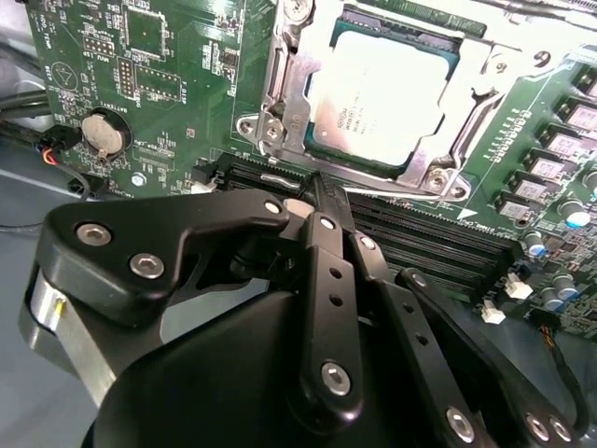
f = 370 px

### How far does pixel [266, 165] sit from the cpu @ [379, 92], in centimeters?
~6.2 centimetres

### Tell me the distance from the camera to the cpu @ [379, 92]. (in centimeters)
~13.2 centimetres

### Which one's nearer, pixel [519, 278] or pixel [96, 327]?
pixel [96, 327]

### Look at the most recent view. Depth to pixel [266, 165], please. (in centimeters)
~17.1 centimetres

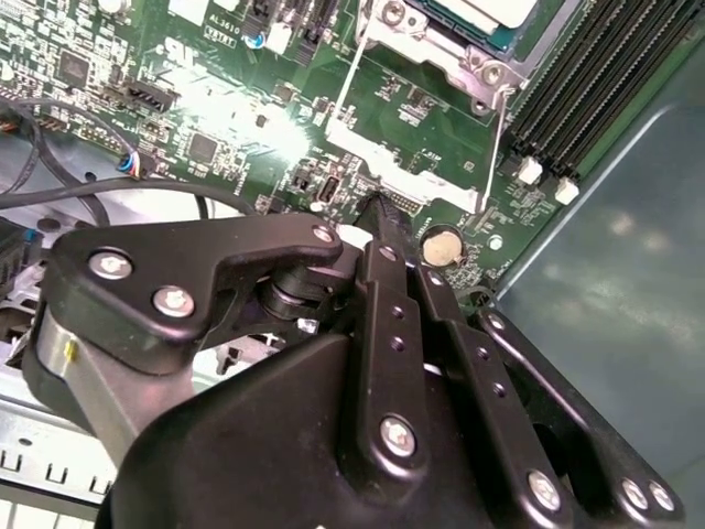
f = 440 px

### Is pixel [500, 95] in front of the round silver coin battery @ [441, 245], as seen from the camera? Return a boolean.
true

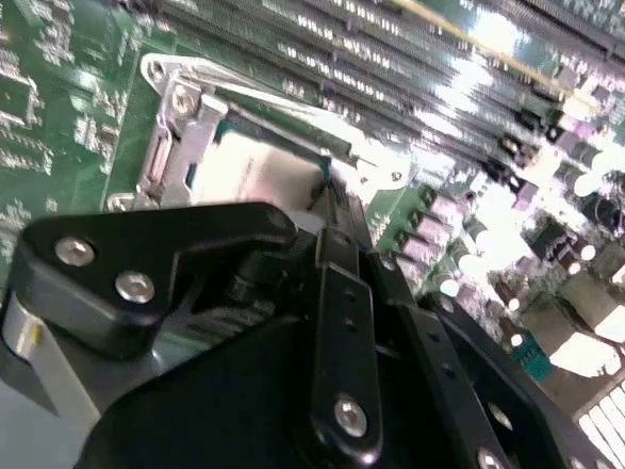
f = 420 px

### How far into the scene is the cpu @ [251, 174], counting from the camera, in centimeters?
~15.5 centimetres

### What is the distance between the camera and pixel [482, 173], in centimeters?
~16.6 centimetres

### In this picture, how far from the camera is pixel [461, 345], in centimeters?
~11.2 centimetres

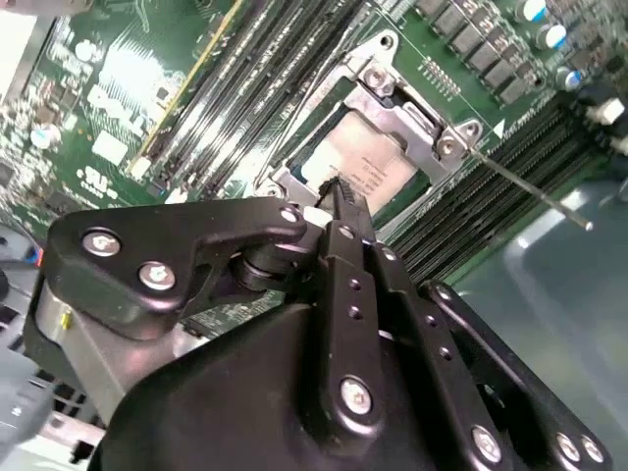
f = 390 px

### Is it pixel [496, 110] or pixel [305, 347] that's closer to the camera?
pixel [305, 347]

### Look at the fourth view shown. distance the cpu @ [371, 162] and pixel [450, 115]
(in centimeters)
~4.1 centimetres

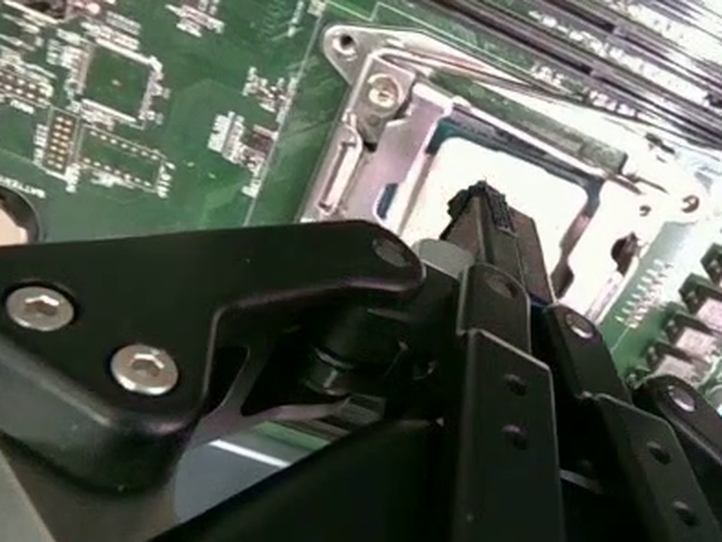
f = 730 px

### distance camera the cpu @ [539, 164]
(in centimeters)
~17.3 centimetres

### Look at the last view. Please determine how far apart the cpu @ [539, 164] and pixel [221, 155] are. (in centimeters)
~7.8 centimetres

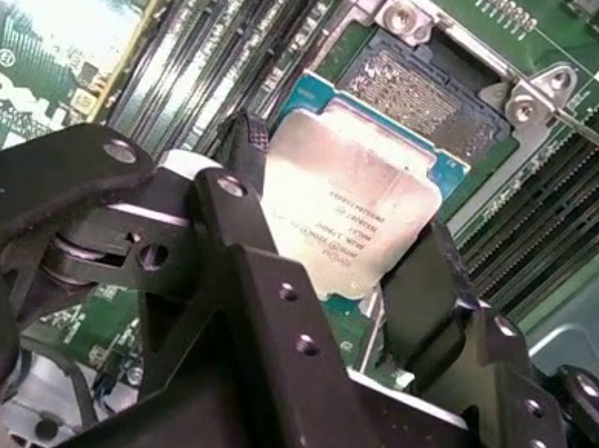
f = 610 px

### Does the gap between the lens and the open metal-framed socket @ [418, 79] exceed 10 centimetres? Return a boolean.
true

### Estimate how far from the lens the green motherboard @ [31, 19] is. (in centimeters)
~17.6 centimetres

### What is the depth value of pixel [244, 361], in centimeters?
~7.9 centimetres

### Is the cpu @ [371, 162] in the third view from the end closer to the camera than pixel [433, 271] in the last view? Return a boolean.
false

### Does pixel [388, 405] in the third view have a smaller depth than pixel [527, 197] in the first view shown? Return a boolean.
true

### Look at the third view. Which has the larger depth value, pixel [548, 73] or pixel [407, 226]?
pixel [407, 226]

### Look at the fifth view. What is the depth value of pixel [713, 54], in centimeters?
~16.0 centimetres

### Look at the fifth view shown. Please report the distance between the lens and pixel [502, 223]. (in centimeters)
~15.4 centimetres

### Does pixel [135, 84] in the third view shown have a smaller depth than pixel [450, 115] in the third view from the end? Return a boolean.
true

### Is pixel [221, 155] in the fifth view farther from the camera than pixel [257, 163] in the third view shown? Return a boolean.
true

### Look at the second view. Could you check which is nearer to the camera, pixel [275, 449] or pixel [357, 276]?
pixel [275, 449]

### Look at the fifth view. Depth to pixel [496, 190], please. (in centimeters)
~17.4 centimetres

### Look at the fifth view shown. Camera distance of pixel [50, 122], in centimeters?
~18.6 centimetres

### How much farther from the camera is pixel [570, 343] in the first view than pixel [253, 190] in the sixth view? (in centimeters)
7.5 centimetres

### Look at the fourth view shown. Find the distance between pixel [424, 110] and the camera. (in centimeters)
~17.2 centimetres

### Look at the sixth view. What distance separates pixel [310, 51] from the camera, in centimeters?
~17.9 centimetres

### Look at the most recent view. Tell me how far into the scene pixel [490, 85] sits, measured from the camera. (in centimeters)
~18.2 centimetres

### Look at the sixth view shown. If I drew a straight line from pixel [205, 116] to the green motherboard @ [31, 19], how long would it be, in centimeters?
~5.7 centimetres

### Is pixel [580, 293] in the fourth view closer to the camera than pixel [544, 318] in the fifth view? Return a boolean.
false

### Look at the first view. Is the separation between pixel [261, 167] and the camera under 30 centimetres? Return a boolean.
true

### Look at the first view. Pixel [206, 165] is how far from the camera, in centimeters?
~16.2 centimetres

